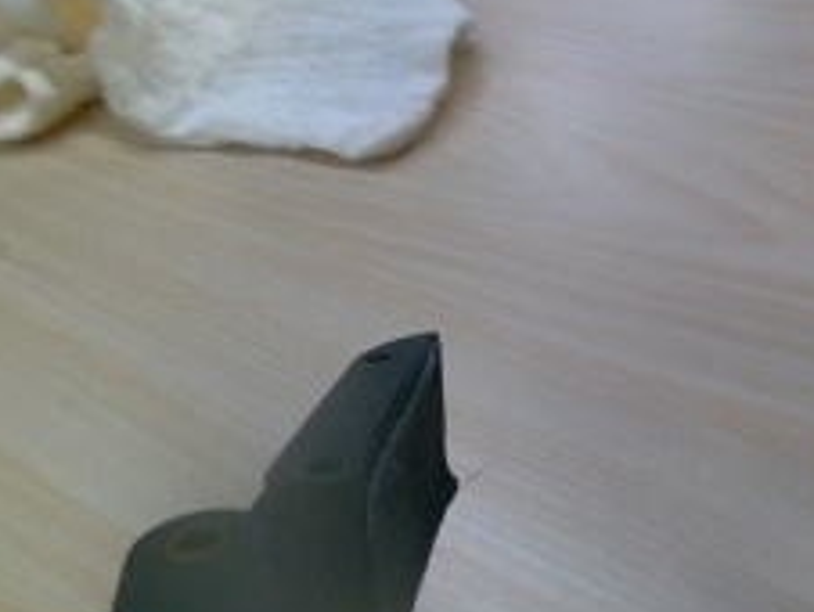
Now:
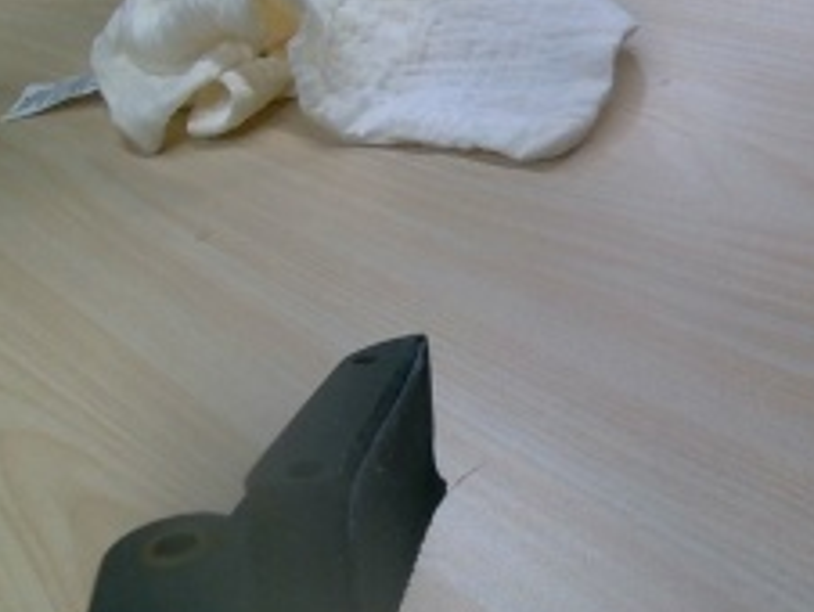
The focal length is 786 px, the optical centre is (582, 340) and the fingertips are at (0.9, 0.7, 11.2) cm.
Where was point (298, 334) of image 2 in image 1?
[106, 356]
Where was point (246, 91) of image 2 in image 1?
[49, 92]
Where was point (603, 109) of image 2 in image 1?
[438, 105]
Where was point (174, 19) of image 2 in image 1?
out of view
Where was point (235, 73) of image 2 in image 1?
[35, 72]
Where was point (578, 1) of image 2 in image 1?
out of view
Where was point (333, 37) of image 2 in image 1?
[149, 33]
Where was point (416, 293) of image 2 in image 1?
[238, 304]
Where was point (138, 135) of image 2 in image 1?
out of view
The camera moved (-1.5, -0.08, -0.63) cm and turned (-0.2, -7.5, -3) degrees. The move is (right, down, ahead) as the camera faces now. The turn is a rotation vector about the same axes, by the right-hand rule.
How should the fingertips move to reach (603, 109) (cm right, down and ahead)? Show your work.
In image 1: (438, 105)
Lens distortion: small
With the camera's turn undone = (438, 105) rotated by (0.2, 7.5, 3) degrees = (555, 101)
Disparity in x = 555 − 603 = -48 px
Pixels from centre = 555 − 582 = -27 px
Depth = (focal length × move right − pixels from centre × move ahead) / disparity = (786 × (-1.5) − (-27) × (-0.63)) / (-48) = (-1179 − 17.01) / (-48) = -1196.01 / (-48) = 24.9 cm
Right of the camera = (x − centre x) × depth / focal length = (603 − 582) × 24.9 / 786 = 0.7 cm
Down from the camera = (y − centre y) × depth / focal length = (109 − 340) × 24.9 / 786 = -7.3 cm
Offset = (right, down, depth) − fingertips = (0.7, -7.3, 24.9) − (0.9, 0.7, 11.2) = (-0.2, -8.0, 13.7) cm
Between the fingers? no
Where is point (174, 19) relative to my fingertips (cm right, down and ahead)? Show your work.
In image 1: out of view, so can't triangulate
Estimated depth ≈ 28.8 cm
Right of the camera ≈ -15.1 cm
Down from the camera ≈ -11.9 cm
Offset = (right, down, depth) − fingertips = (-15.1, -11.9, 28.8) − (0.9, 0.7, 11.2) = (-16.0, -12.6, 17.6) cm
Between the fingers? no
